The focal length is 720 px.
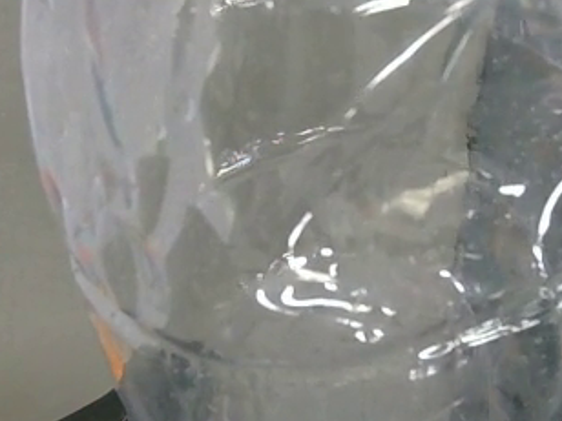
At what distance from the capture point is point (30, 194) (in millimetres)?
370

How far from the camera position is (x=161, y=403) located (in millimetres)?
109

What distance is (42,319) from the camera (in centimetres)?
38.3

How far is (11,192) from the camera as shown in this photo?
14.59 inches

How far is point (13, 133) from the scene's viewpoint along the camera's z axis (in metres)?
0.365

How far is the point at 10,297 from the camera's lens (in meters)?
0.382

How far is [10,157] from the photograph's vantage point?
0.367m
